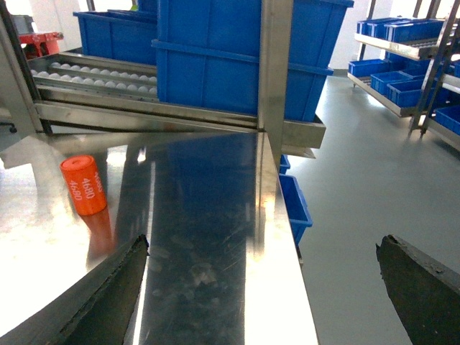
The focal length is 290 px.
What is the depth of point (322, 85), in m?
0.774
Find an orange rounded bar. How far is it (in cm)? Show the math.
Position in the image: (79, 169)
Endpoints: (74, 156), (95, 213)
Span in pixels = sqrt((95 - 74)**2 + (213 - 156)**2) = 61 px
Real span ~ 9.3 cm
Distance from the camera = focal length * real span / span in pixels = 290 * 9.3 / 61 = 44.2 cm
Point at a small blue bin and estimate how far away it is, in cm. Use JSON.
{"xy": [299, 215], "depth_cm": 117.1}
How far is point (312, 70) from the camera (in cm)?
75.4
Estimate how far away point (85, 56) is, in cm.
115.0
